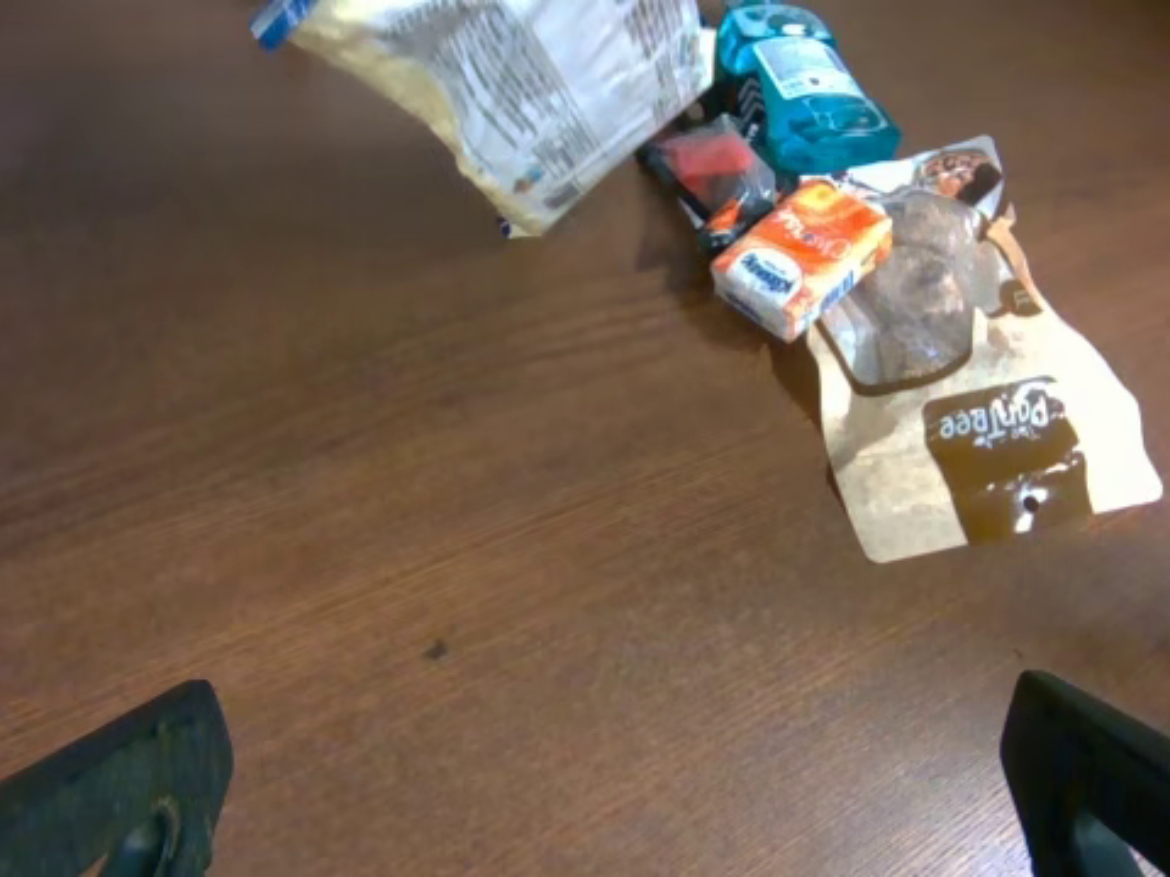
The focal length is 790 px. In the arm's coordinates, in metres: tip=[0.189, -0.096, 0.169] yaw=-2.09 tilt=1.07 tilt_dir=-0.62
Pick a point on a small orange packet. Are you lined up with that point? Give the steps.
Small orange packet: pixel (817, 244)
Where the gripper would land, going straight down: below the picture
Error right in the picture ~ 0.121 m
Error up in the picture ~ 0.264 m
Picture right, in the arm's axes = (cos(yaw), sin(yaw)) = (cos(-2.09), sin(-2.09)) = (-0.496, -0.868)
Picture up, in the arm's axes = (-sin(yaw), cos(yaw)) = (0.868, -0.496)
Move = error right * picture right + error up * picture up = 0.121 * (-0.496, -0.868) + 0.264 * (0.868, -0.496) = (0.169, -0.236) m
Goal = tip + move = (0.189, -0.096) + (0.169, -0.236) = (0.358, -0.332) m
Distance to move = sqrt(0.169**2 + (-0.236)**2) = 0.290 m
Lined up (within 0.02 m)? 0.290 >= 0.02, so no
